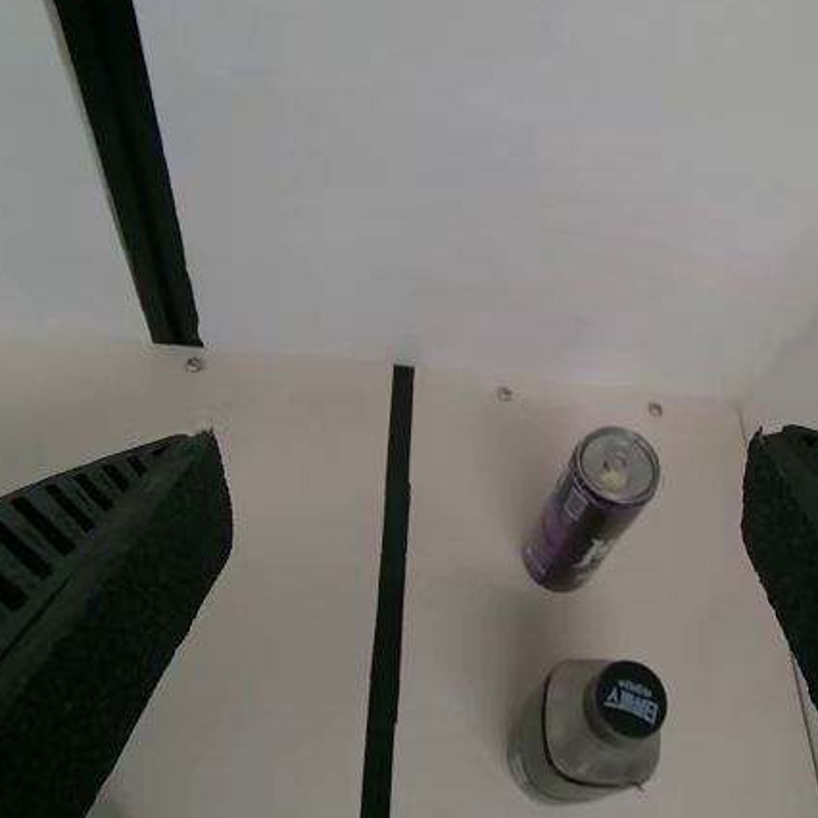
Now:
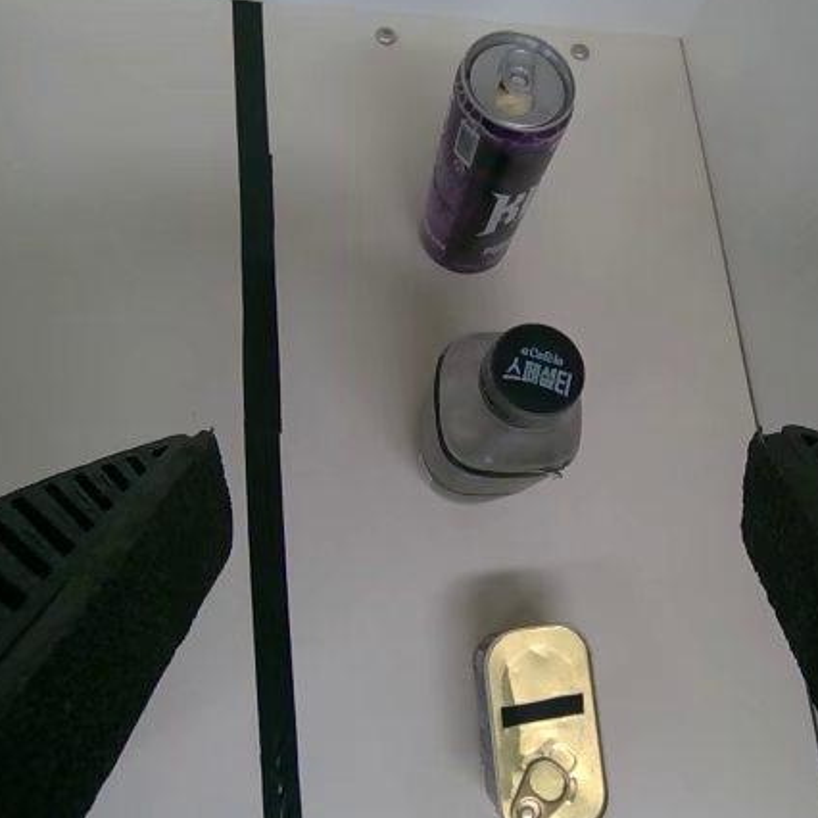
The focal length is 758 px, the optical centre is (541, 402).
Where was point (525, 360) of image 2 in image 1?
[621, 690]
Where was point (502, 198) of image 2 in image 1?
[597, 543]
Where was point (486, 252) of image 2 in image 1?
[578, 578]
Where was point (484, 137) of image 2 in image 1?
[591, 503]
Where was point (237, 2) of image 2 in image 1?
[396, 367]
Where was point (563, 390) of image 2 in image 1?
[650, 718]
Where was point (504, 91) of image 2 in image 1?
[607, 469]
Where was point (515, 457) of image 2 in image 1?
[605, 771]
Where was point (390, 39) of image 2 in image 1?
[507, 397]
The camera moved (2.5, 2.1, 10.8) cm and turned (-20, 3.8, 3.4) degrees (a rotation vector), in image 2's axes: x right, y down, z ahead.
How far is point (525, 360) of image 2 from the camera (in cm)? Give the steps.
Match in image 1: (621, 690)
Lens distortion: small
Without the rotation = (621, 690) rotated by (20, -3.8, -3.4) degrees = (575, 409)
Parallax in x = 575 - 525 = 50 px
Pixels from centre = 575 - 541 = 34 px
Depth = (focal length × move right - pixels from centre × move ahead) / parallax = (758 × 2.5 - 34 × 10.8) / 50 = (1895 - 367.2) / 50 = 1527.8 / 50 = 30.6 cm
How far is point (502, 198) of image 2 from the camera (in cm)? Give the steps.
Match in image 1: (597, 543)
Lens distortion: small
Without the rotation = (597, 543) rotated by (20, -3.8, -3.4) degrees = (546, 274)
Parallax in y = 274 - 198 = 76 px
Pixels from centre = 274 - 402 = -128 px
Depth = (focal length × move down - pixels from centre × move ahead) / parallax = (758 × 2.1 - (-128) × 10.8) / 76 = (1591.8 - (-1382.4)) / 76 = 2974.2 / 76 = 39.1 cm
